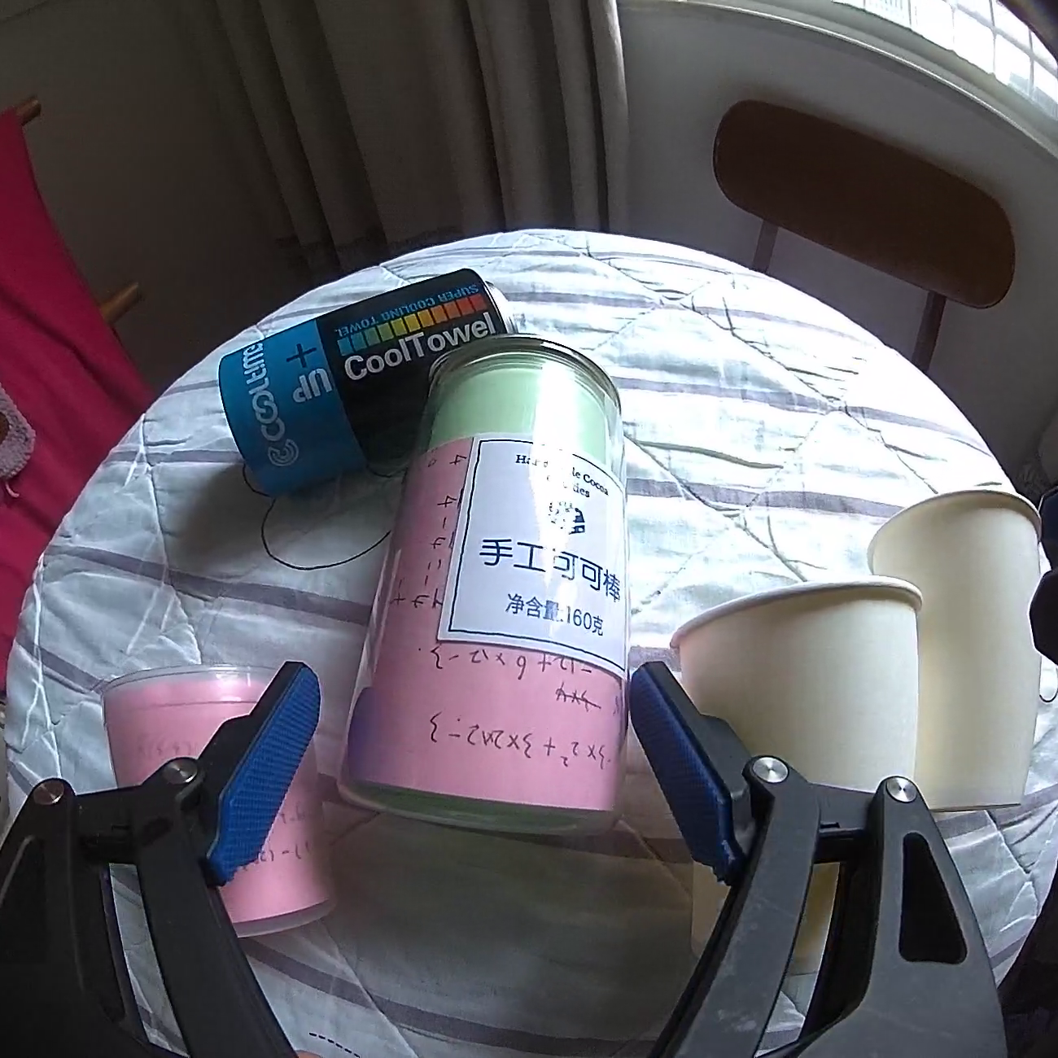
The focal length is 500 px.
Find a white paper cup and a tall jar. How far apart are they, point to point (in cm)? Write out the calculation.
White paper cup: at (809, 670), depth ≈ 7.6 cm
Tall jar: at (488, 710), depth ≈ 8.9 cm
Difference in the image plane ≈ 6.1 cm
Depth difference = 8.9 - 7.6 = 1.3 cm
Total distance = √(difference in the image plane² + depth difference²) = √(6.1² + 1.3²) = 6.2 cm
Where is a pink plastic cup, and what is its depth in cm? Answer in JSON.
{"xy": [158, 714], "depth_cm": 10.0}
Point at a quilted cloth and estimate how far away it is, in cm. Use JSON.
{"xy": [777, 431], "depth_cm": 18.4}
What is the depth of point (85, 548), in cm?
21.1
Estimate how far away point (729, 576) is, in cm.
15.5
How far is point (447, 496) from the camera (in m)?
0.118
